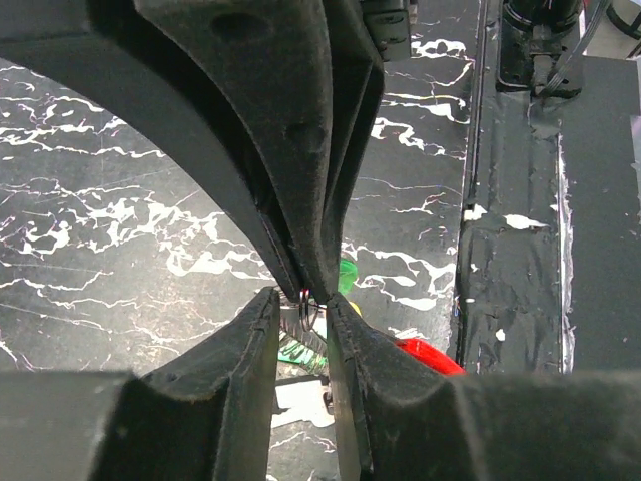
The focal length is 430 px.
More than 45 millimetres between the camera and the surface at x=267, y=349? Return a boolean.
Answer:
True
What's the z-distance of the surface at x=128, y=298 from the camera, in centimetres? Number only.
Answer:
32.2
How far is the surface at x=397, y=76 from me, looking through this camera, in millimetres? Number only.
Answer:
402
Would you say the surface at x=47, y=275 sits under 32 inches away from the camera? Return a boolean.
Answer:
True
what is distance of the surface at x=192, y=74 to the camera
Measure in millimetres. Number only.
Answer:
77
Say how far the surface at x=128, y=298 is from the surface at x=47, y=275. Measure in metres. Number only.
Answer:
0.076
